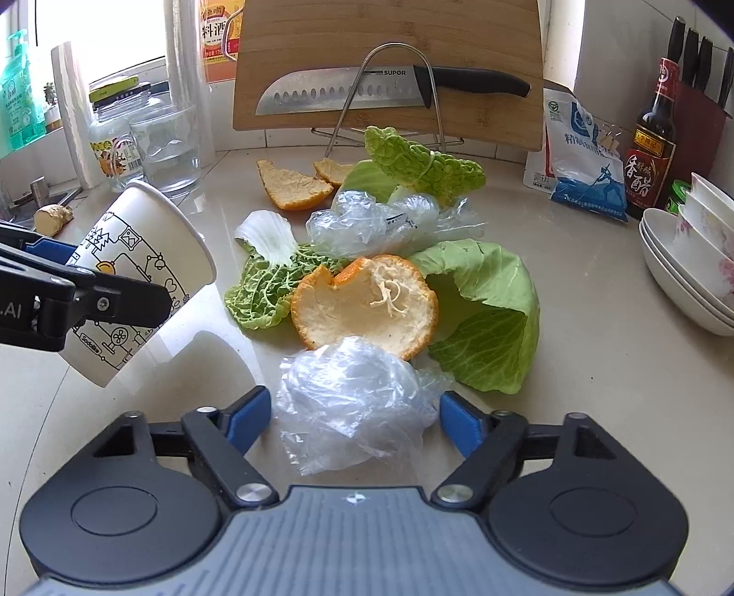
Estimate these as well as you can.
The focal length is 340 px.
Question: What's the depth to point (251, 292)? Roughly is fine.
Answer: 8 in.

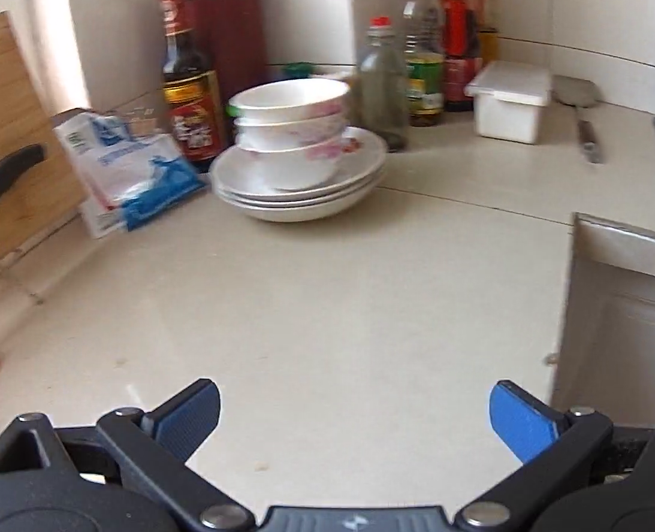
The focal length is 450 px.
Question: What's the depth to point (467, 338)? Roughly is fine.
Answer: 12 in.

